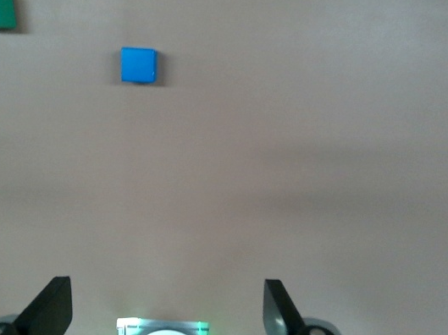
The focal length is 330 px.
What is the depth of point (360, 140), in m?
0.578
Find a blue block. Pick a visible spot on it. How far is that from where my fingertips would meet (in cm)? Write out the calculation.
Where the fingertips would meet: pixel (171, 286), depth ≈ 16.4 cm
Blue block: pixel (138, 60), depth ≈ 48.4 cm
Forward = object depth − fingertip depth = 48.4 − 16.4 = 32.0 cm
Right of the fingertips ≈ -6.9 cm
Down from the fingertips ≈ -21.8 cm
Total distance = √(forward² + right² + down²) = √(32.0² + (-6.9)² + (-21.8)²) = 39.3 cm
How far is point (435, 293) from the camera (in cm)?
67.4
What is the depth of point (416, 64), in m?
0.540
